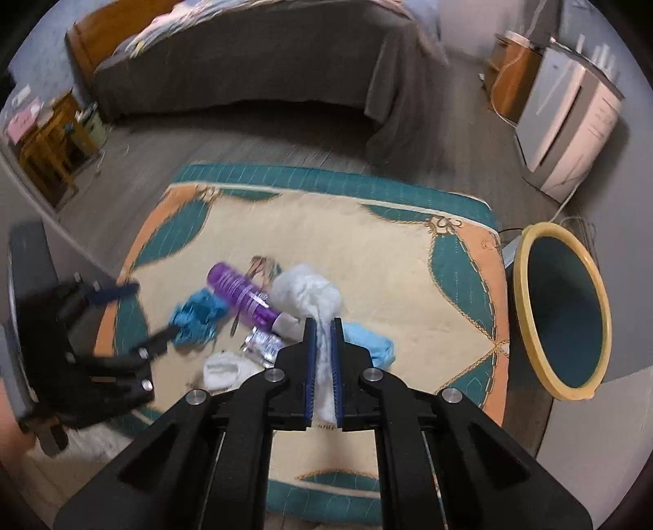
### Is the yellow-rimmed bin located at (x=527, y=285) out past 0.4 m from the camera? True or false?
false

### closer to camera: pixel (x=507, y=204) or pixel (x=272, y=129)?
pixel (x=507, y=204)

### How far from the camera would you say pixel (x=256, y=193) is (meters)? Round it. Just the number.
0.32

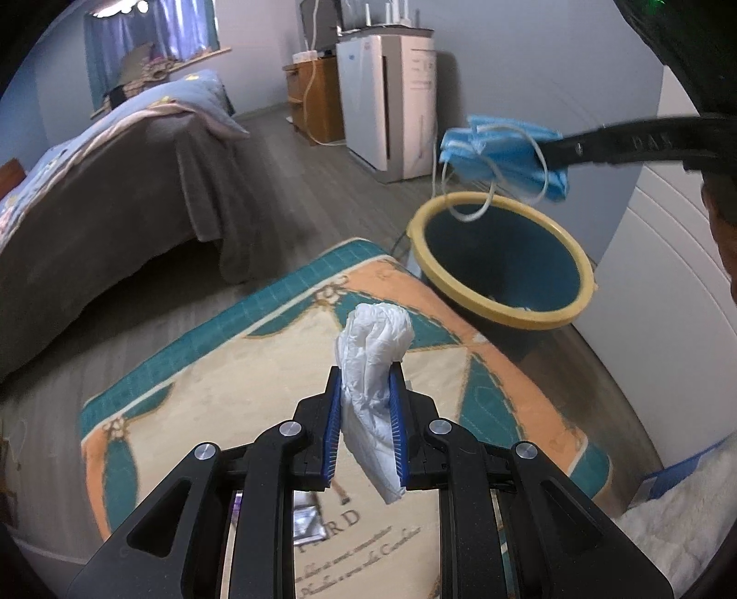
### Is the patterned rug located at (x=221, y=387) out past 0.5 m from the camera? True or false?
false

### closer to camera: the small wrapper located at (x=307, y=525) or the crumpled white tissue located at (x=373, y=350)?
crumpled white tissue

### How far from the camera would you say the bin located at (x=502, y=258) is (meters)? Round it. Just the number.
0.46

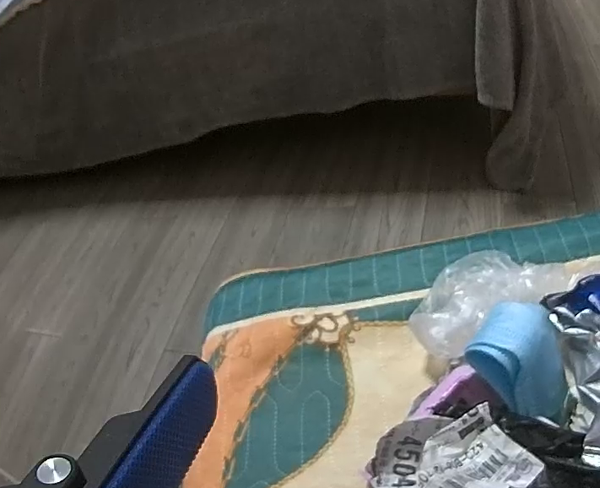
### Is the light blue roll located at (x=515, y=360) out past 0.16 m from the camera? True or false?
true

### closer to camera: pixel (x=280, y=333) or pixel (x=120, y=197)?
pixel (x=280, y=333)

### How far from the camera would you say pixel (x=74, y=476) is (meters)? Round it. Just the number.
0.08

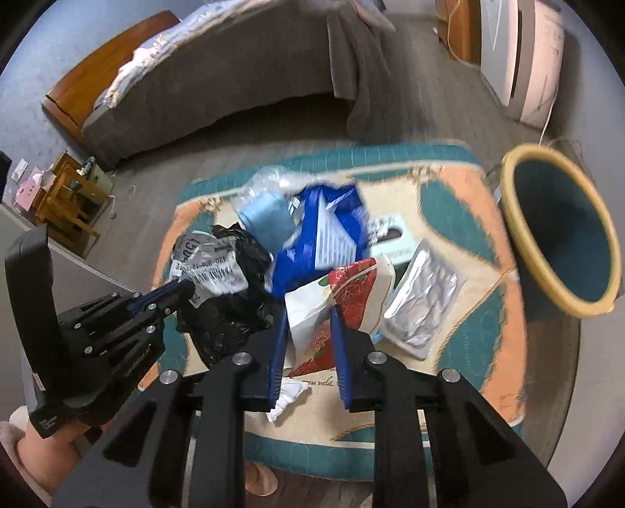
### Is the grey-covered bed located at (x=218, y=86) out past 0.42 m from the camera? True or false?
true

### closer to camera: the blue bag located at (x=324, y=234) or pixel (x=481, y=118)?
blue bag located at (x=324, y=234)

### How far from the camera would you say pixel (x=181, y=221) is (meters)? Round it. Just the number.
0.37

